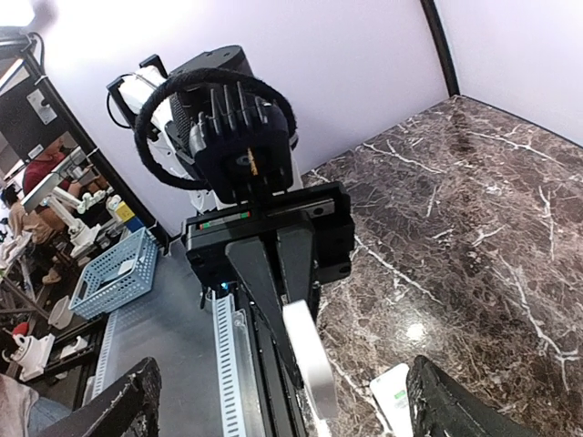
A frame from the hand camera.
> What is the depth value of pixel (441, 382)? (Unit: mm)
It's roughly 73mm from the lens.
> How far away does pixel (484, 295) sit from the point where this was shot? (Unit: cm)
36.6cm from the camera.
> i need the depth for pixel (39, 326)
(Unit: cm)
I'd estimate 231.1cm.
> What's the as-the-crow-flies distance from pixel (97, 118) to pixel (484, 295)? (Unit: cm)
It's about 91.2cm.
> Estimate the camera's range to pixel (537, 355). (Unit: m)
About 0.267m from the camera.
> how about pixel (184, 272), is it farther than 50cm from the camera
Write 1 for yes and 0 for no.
1
